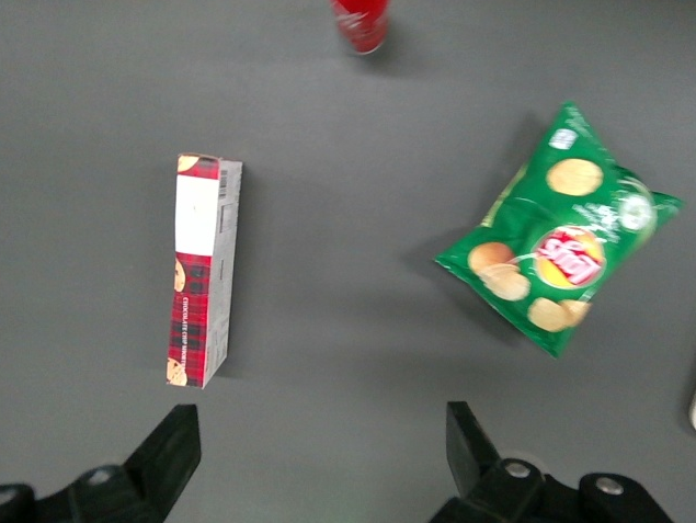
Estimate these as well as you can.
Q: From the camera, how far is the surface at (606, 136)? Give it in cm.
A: About 44.9cm
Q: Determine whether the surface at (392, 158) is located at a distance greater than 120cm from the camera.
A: No
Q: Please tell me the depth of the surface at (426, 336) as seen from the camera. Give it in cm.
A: About 50.3cm
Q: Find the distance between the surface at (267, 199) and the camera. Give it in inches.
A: About 18.9in
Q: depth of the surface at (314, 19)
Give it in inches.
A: About 17.4in
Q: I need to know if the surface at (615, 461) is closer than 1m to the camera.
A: Yes
